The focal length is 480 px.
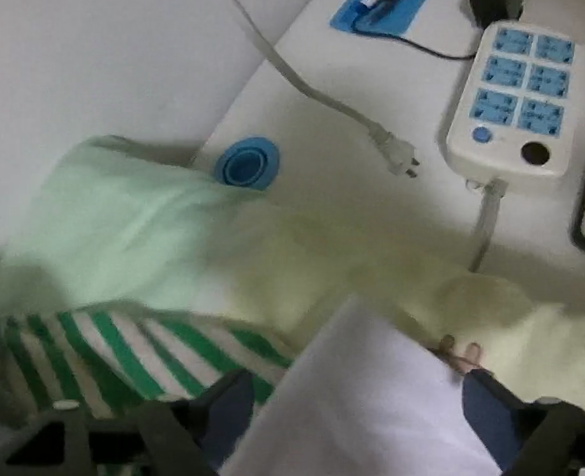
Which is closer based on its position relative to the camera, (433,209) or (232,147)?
(433,209)

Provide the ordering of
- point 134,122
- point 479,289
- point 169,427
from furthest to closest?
point 134,122 > point 479,289 > point 169,427

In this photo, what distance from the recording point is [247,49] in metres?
0.48

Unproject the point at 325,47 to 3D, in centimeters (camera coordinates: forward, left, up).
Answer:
(45.7, -2.8, 19.3)

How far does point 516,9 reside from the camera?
38.7 cm

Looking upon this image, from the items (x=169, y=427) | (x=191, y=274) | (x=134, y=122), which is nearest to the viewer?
(x=169, y=427)

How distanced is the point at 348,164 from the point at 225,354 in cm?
22.3

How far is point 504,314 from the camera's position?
0.614ft

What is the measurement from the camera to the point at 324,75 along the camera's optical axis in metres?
0.44

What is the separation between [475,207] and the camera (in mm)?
332

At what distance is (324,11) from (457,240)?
1.015 ft

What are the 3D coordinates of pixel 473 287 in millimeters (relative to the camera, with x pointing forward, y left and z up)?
(202, -80, -22)

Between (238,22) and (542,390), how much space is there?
0.44 meters

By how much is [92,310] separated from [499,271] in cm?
26.4

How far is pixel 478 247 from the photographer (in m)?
0.32

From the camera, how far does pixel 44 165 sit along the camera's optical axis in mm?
343

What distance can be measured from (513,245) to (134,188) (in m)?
0.26

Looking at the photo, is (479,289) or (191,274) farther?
(191,274)

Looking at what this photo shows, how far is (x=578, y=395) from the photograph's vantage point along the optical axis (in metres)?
0.16

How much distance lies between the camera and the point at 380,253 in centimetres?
22.7

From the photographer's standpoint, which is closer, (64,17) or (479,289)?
(479,289)

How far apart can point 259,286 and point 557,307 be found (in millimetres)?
137

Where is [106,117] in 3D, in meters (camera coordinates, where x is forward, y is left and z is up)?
(0.378, 0.161, 0.103)
